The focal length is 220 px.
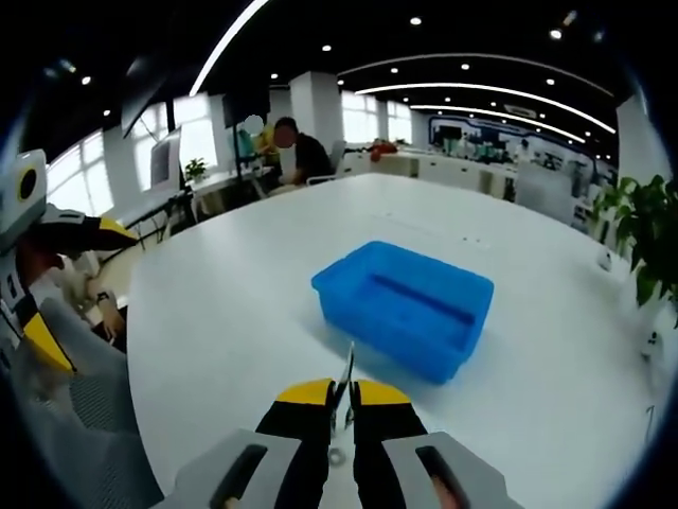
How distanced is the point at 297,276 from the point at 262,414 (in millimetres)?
210

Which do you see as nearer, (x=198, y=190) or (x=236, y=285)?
(x=236, y=285)

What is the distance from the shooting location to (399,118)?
4.979 m

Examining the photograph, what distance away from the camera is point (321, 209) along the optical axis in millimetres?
602

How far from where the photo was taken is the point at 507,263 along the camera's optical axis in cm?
32.7

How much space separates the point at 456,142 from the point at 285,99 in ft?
12.900

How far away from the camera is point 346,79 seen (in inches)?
138.94

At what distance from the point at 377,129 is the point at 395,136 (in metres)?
0.518

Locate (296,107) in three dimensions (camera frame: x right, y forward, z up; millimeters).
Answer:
(-840, 3268, 3008)

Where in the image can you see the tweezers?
[345, 382]

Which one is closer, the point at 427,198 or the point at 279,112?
the point at 427,198

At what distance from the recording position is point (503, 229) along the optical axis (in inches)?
17.96

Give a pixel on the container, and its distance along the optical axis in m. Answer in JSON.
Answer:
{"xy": [408, 302], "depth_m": 0.264}

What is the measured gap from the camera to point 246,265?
0.365m

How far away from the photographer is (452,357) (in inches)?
5.55

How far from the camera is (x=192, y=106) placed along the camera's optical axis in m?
2.551

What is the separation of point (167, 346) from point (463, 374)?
1.113 feet

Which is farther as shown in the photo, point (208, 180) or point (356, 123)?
point (356, 123)

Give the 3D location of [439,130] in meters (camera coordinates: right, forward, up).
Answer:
(2.340, 4.246, 3.361)
